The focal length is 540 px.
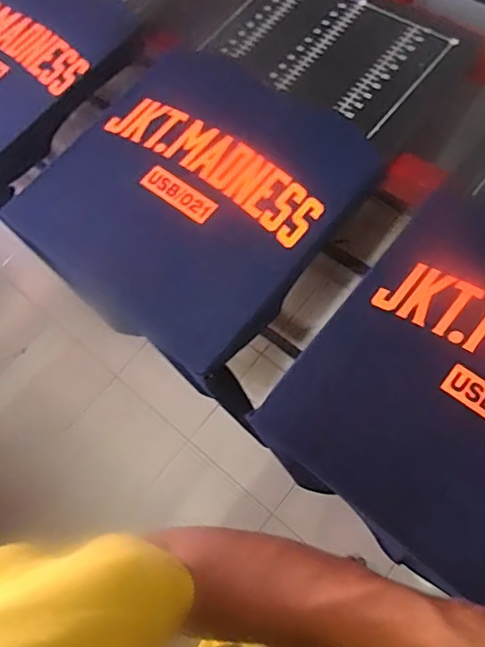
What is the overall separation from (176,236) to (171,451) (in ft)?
2.841

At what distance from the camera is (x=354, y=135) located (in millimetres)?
692

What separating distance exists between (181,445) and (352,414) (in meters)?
0.946

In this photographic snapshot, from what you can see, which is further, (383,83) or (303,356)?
(383,83)

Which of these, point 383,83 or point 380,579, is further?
point 383,83

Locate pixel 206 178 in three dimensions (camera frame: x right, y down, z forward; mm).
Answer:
(-42, -194, 730)

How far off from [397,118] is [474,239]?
205 millimetres

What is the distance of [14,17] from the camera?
94.1 cm

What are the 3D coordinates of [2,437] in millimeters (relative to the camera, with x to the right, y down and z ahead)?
(-696, 339, 1722)

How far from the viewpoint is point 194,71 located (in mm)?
817

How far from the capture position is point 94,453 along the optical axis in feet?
4.976

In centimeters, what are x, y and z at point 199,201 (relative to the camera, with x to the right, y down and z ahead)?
(-5.0, -15.9, 71.6)

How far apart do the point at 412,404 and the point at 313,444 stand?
0.114 metres

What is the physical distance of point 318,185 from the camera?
26.66 inches

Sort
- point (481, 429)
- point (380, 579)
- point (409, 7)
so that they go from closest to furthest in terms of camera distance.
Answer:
point (380, 579) → point (481, 429) → point (409, 7)

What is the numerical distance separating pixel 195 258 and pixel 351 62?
0.354 m

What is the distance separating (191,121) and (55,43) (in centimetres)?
28.7

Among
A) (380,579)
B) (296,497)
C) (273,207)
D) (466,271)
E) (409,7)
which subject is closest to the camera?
(380,579)

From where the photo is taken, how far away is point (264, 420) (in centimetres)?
58.5

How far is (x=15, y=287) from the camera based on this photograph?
1.971 meters

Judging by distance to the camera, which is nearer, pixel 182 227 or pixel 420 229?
pixel 420 229

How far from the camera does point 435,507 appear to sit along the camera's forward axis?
51.3 cm

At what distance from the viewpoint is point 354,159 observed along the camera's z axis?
2.216 feet
